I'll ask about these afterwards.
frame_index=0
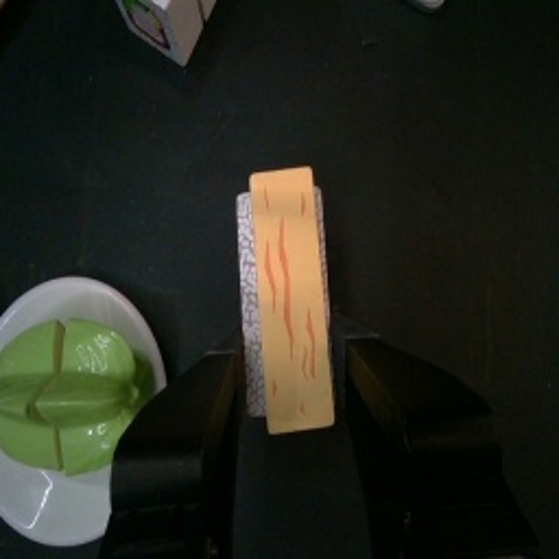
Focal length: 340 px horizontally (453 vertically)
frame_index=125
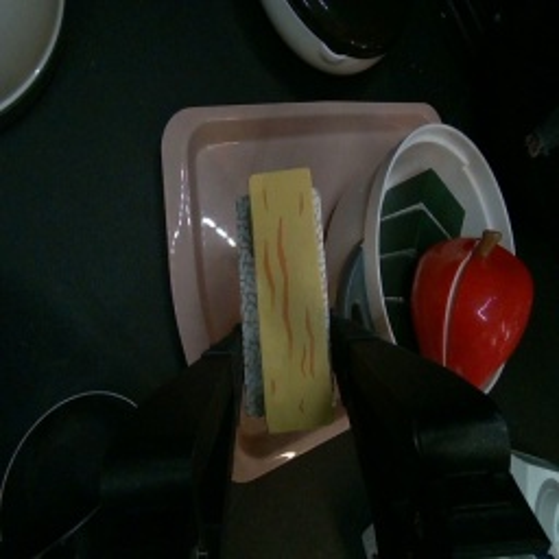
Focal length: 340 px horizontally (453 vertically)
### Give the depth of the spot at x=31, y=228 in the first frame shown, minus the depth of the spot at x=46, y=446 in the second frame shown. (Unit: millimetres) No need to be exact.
44 millimeters

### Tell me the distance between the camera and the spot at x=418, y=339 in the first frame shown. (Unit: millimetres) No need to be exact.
191 millimeters

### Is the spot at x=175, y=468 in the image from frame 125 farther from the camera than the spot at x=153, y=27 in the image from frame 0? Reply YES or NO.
NO

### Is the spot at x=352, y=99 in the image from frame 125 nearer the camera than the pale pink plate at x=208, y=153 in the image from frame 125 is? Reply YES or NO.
NO

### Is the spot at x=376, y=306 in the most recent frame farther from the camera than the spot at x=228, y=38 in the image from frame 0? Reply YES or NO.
NO

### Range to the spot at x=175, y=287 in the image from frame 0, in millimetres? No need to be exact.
193 millimeters

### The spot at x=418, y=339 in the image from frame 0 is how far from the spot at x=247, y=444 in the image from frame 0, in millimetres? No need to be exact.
105 millimeters

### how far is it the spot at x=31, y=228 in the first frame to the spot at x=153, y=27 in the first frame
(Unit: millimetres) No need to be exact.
110 millimeters

